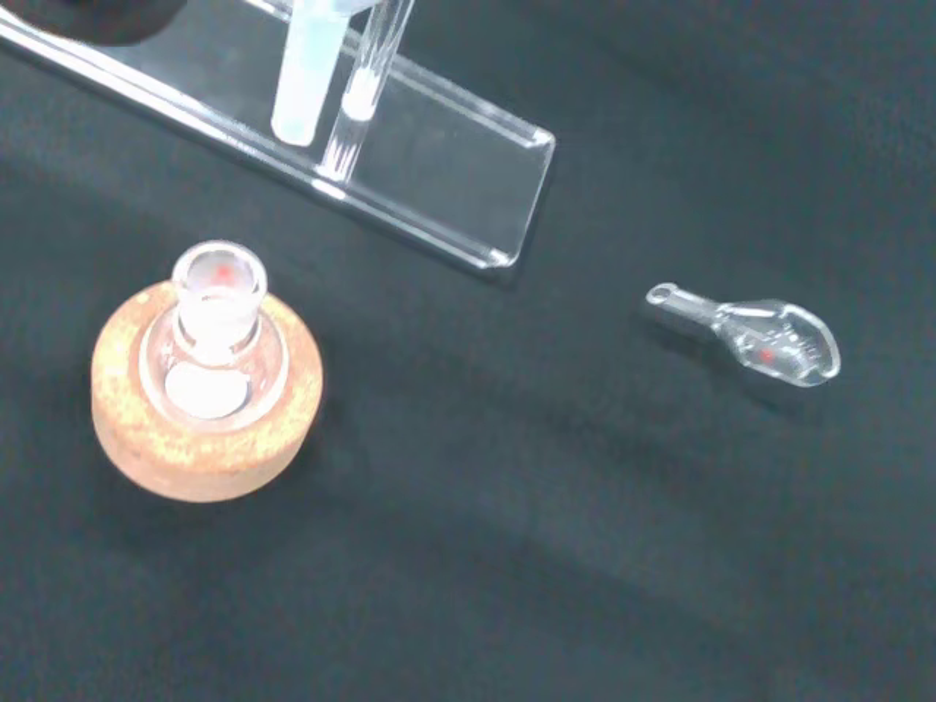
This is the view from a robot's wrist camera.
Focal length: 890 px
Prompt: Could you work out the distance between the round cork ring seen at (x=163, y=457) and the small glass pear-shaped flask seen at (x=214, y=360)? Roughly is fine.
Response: ~36 millimetres

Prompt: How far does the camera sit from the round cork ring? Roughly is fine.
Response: ~301 millimetres

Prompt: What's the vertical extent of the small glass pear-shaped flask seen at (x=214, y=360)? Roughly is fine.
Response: ~83 millimetres

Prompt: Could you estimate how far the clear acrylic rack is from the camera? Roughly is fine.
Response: ~444 millimetres

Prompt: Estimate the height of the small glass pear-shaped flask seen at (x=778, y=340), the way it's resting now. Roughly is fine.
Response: ~27 millimetres

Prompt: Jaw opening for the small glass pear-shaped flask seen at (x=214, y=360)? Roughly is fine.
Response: ~48 millimetres

